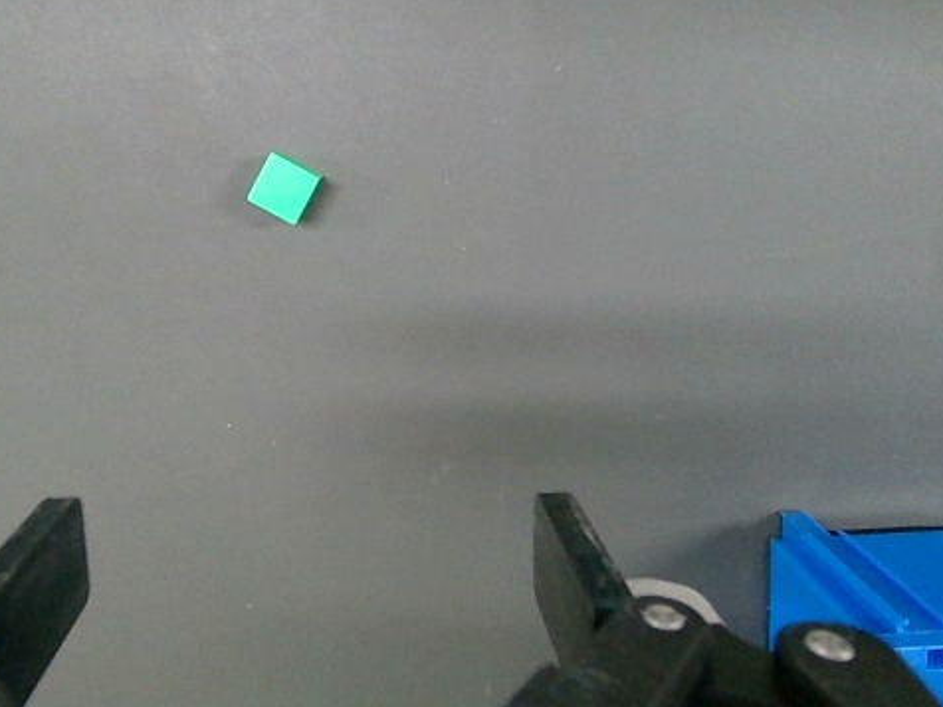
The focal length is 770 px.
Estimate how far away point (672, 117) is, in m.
0.518
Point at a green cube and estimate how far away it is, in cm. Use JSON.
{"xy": [286, 189], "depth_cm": 50.4}
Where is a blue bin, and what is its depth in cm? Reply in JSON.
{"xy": [890, 585], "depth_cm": 47.1}
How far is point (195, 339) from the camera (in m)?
0.548
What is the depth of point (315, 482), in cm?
56.2
